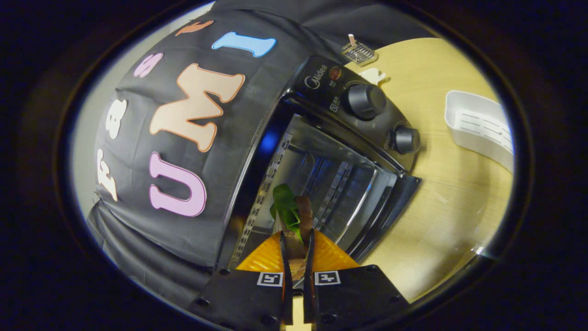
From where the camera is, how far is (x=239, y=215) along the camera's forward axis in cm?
10.4

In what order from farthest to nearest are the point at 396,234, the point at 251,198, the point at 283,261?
1. the point at 396,234
2. the point at 251,198
3. the point at 283,261

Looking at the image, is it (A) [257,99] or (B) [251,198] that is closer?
(B) [251,198]

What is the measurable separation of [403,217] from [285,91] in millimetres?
211

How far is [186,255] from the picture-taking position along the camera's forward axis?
54.7cm

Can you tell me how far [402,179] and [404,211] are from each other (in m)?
0.052

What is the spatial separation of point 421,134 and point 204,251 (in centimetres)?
98.7

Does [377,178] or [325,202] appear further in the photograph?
[325,202]

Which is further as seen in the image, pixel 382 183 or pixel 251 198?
pixel 382 183

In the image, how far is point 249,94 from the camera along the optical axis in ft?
1.628

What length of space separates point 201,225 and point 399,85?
3.005ft

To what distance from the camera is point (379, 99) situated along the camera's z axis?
3.68 inches

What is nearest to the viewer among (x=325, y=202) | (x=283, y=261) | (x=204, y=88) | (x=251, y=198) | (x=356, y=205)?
(x=283, y=261)

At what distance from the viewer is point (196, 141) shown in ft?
1.571

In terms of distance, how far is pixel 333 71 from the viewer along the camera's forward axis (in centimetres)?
9.1

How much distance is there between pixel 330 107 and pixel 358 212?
6.63 inches

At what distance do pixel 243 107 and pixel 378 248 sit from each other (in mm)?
620

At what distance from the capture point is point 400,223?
15.6 centimetres

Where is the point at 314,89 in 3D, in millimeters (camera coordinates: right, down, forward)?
(12, -66, 91)

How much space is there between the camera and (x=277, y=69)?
493 mm

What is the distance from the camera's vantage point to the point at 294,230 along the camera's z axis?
0.118 metres

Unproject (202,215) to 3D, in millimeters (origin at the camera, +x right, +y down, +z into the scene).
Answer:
(-429, 227, 554)

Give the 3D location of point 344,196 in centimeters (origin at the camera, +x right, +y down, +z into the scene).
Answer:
(7.5, 4.6, 23.3)
